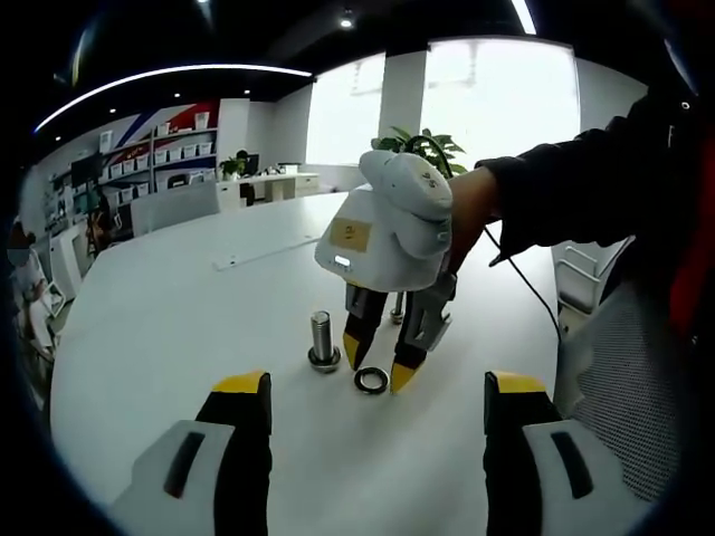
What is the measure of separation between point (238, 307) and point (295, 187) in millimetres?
3060

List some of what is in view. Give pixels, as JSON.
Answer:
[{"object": "glaring window", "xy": [493, 99]}]

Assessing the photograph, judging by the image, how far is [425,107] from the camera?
2.264m

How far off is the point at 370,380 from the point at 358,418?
0.158ft

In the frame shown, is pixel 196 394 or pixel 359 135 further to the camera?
pixel 359 135

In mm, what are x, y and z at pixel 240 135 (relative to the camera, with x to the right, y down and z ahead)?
(-2852, -2972, 3896)

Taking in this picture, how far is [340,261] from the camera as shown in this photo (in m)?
0.125

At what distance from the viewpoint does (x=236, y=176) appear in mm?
2582

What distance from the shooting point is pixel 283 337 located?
0.889ft

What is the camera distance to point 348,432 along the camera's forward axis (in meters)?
0.171

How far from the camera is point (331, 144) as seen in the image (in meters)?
3.449

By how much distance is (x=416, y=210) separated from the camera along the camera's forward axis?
3.92 inches

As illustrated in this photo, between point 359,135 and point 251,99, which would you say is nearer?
point 359,135

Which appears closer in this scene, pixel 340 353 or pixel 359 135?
pixel 340 353

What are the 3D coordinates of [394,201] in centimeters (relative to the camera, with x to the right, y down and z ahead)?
(1.0, -3.3, 10.4)

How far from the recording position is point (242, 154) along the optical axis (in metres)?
2.876

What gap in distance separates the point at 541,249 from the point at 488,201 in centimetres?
78.8

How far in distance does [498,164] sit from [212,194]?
3.437 ft
